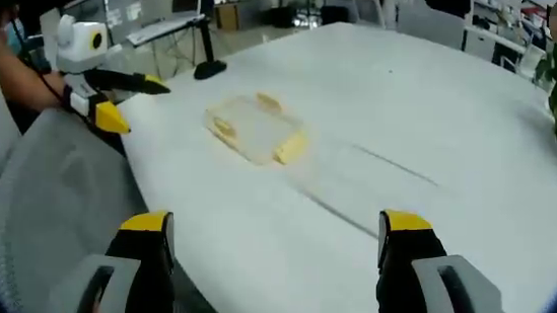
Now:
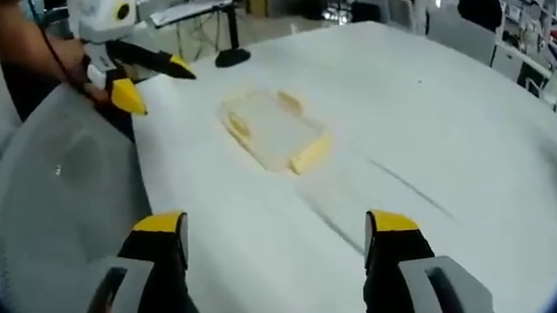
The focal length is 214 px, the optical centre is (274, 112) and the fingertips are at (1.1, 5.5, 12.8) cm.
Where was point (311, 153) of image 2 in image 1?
[293, 145]
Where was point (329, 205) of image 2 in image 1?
[318, 189]
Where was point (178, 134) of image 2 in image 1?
[164, 143]
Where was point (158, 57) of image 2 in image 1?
[134, 79]
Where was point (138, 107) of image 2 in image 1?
[122, 126]
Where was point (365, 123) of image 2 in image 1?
[342, 113]
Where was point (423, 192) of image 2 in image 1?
[410, 169]
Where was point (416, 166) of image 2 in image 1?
[398, 147]
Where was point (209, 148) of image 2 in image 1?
[196, 152]
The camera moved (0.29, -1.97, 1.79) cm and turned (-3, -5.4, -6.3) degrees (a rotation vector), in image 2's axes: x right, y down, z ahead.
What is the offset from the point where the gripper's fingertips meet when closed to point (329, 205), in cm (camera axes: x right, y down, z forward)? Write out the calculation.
In image 1: (318, 189)
Lens distortion: too large to triangulate
Estimated depth ≈ 21.6 cm
Right of the camera ≈ 6.0 cm
Down from the camera ≈ 10.3 cm
From the fingertips = (right, down, depth) − fingertips = (6.0, 10.3, 21.6) − (1.1, 5.5, 12.8) = (4.9, 4.8, 8.8) cm
Is that point where the fingertips would close? no
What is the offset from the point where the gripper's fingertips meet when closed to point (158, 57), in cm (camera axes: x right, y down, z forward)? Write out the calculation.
In image 1: (134, 79)
Lens distortion: too large to triangulate
Estimated depth ≈ 25.6 cm
Right of the camera ≈ -15.9 cm
Down from the camera ≈ -7.6 cm
From the fingertips = (right, down, depth) − fingertips = (-15.9, -7.6, 25.6) − (1.1, 5.5, 12.8) = (-17.0, -13.1, 12.8) cm
Is that point where the fingertips would close? no
